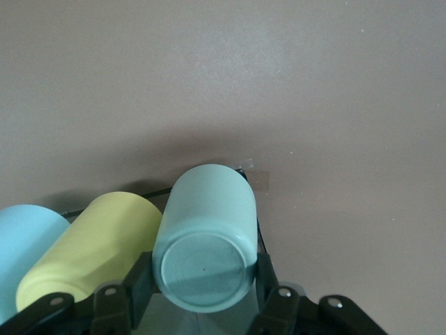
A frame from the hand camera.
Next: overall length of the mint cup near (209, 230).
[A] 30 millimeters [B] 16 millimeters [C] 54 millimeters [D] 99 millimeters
D
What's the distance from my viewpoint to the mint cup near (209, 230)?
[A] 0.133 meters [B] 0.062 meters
A
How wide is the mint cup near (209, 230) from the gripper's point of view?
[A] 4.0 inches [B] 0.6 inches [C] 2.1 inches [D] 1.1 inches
C
